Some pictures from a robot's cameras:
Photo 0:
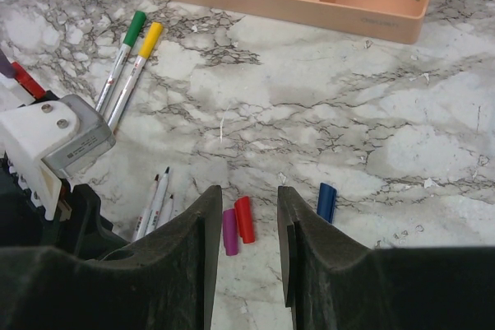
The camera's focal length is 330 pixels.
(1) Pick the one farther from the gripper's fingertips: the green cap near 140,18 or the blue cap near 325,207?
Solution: The green cap
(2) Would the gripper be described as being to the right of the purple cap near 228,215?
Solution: Yes
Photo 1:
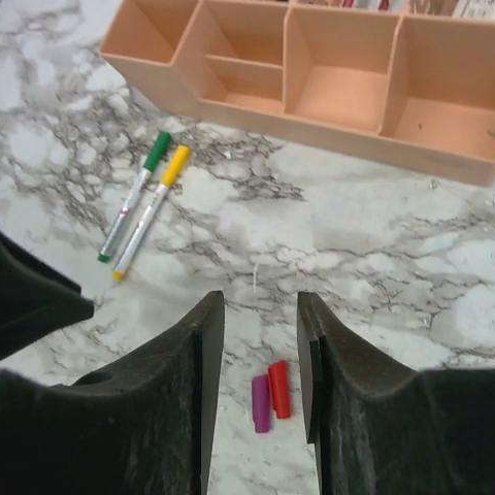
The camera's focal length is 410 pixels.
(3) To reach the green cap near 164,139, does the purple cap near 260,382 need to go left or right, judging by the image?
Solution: Left
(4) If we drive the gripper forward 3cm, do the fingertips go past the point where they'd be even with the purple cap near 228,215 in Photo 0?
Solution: No
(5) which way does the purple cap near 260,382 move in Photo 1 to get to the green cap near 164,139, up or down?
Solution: Up
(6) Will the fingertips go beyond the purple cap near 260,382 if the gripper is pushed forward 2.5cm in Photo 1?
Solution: No
